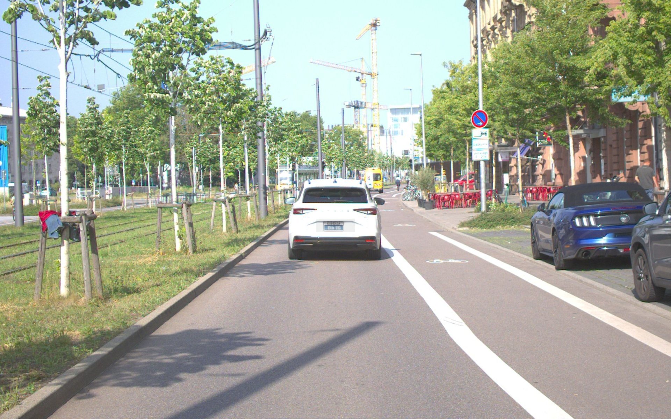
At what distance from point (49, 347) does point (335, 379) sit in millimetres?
2692

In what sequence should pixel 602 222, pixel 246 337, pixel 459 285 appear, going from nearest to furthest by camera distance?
pixel 246 337
pixel 459 285
pixel 602 222

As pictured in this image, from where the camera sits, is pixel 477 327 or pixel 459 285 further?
pixel 459 285

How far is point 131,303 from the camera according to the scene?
13.6 metres

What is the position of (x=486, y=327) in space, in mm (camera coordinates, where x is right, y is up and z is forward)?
(1566, -1244, 12256)

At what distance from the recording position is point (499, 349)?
428 inches

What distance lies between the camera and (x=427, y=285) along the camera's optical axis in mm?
16746

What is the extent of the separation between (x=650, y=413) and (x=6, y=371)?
473 centimetres

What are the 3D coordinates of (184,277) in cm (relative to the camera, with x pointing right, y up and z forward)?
(-211, -102, 1699)

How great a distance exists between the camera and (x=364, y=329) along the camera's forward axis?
12032 millimetres

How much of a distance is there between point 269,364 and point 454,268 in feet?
32.5

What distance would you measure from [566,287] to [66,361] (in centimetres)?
883

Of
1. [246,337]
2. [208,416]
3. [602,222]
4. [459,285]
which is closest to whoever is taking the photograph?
[208,416]

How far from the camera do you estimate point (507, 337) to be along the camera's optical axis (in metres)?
11.6

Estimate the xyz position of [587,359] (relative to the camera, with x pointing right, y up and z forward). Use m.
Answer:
(2.19, -1.32, 10.31)

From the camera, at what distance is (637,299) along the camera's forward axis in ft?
48.4

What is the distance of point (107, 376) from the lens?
9202mm

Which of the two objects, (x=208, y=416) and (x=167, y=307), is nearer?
(x=208, y=416)

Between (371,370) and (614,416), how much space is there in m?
2.37

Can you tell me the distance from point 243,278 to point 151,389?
919 cm

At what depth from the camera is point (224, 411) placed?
786 centimetres

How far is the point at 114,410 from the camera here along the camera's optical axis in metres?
7.98

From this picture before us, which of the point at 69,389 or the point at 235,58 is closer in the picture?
the point at 69,389
